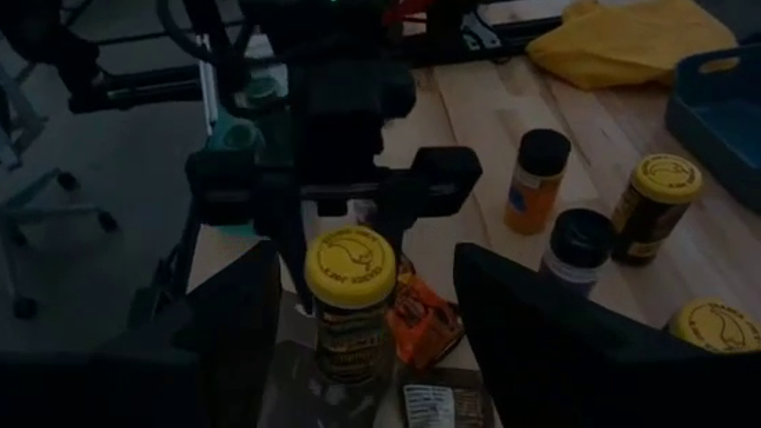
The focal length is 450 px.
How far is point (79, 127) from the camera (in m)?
2.258
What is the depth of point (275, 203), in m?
0.271
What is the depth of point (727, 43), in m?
0.591
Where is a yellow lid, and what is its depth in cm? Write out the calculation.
Position in the image: (351, 260)
Edges: (305, 267), (394, 267)
Apparent size = 394 - 305 = 89 px
True size ≈ 4.7 cm
Depth = focal length · true size / apparent size = 450 · 4.7 / 89 = 23.8 cm
